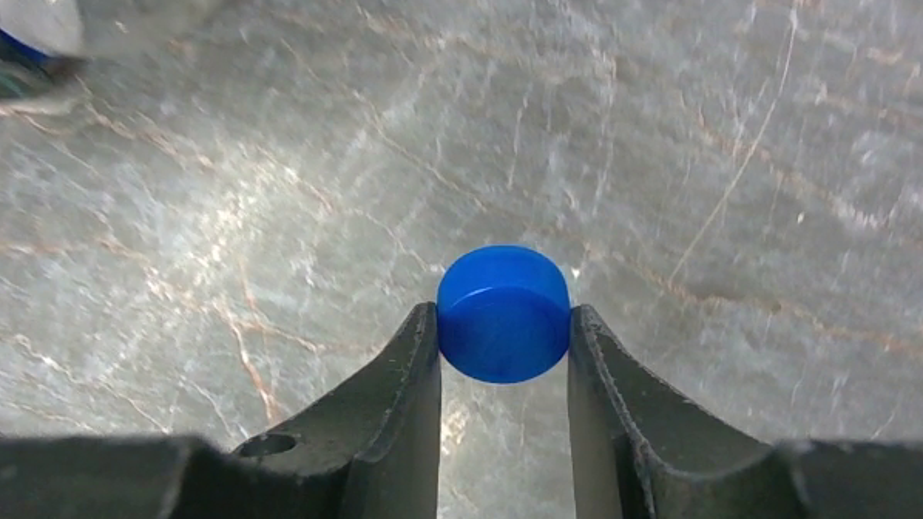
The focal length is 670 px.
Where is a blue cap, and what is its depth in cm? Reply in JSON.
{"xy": [502, 294], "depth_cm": 13.4}
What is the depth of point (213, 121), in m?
0.260
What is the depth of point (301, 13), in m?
0.257
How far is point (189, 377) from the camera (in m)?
0.267
